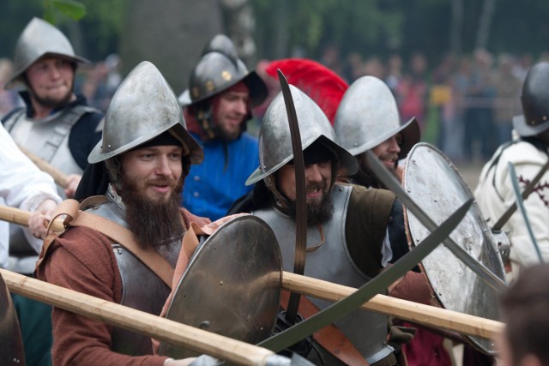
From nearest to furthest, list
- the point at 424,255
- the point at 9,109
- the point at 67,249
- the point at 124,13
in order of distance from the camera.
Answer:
the point at 424,255
the point at 67,249
the point at 124,13
the point at 9,109

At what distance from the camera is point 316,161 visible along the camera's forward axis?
308 inches

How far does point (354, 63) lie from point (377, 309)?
30718 mm

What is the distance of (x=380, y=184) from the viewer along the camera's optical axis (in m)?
9.55

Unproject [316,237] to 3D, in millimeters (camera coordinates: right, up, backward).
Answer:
(157, -207, -7879)

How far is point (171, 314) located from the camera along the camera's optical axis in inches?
237

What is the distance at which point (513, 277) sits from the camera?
10219 mm

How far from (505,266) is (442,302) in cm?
288

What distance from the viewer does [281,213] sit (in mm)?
7980

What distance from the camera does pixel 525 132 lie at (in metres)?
10.7

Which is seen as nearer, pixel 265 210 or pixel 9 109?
pixel 265 210

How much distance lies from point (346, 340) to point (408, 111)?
24095mm

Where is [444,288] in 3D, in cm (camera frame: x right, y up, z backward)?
(61, -38, -745)

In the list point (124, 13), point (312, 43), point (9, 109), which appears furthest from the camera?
point (312, 43)

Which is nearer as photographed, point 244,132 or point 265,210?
point 265,210

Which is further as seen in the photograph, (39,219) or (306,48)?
(306,48)

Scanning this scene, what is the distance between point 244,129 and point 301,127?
4.05 m

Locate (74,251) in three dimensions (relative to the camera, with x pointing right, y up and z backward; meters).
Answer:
(-0.62, -0.21, -6.51)

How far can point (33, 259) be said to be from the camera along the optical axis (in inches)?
400

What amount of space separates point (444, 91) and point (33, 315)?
24395mm

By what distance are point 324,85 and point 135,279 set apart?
469 cm

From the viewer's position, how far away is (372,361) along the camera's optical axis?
7965 millimetres

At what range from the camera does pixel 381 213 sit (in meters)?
7.88
